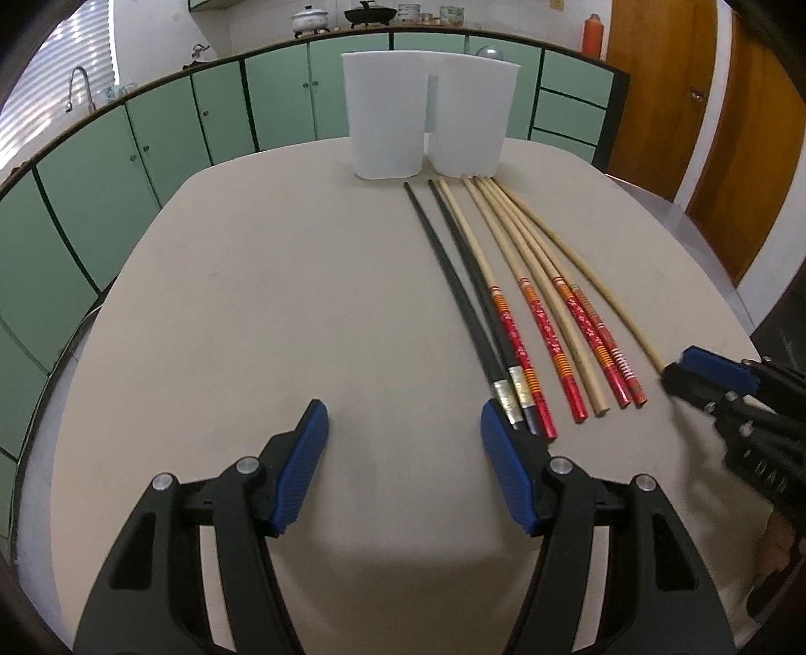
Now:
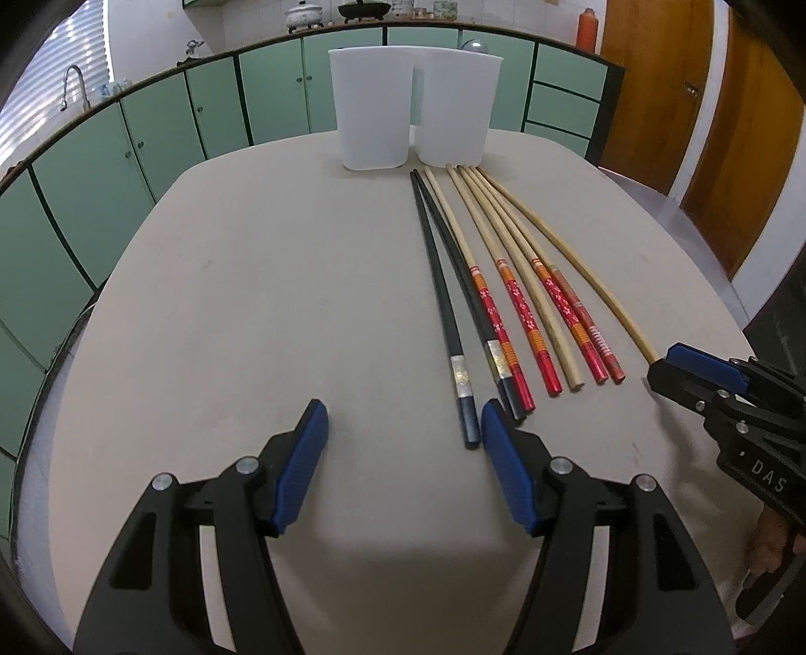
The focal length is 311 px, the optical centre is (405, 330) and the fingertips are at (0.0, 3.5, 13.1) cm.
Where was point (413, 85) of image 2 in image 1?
[429, 91]
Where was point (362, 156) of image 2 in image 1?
[375, 164]
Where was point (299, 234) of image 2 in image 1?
[311, 246]
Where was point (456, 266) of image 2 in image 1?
[475, 283]
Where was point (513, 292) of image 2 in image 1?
[537, 314]
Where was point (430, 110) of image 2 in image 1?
[445, 117]
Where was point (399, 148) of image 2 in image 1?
[414, 157]
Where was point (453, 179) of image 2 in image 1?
[469, 190]
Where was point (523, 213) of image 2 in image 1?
[541, 228]
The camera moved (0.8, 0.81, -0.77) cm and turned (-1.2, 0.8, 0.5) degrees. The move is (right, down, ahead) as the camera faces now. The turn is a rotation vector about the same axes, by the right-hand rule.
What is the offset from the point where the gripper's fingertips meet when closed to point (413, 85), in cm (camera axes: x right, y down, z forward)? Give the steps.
In image 1: (429, 91)
Lens distortion: too large to triangulate
Depth ≈ 20.4 cm
Right of the camera ≈ 0.7 cm
Down from the camera ≈ -21.0 cm
From the fingertips = (right, down, depth) - fingertips = (0.7, -21.0, 20.4) - (0.0, 3.5, 13.1) = (0.7, -24.5, 7.3) cm
Between the fingers? no
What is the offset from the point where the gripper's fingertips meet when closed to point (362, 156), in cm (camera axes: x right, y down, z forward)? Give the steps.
In image 1: (375, 164)
Lens distortion: too large to triangulate
Depth ≈ 25.4 cm
Right of the camera ≈ -4.0 cm
Down from the camera ≈ -16.2 cm
From the fingertips = (right, down, depth) - fingertips = (-4.0, -16.2, 25.4) - (0.0, 3.5, 13.1) = (-4.0, -19.7, 12.3) cm
Between the fingers? no
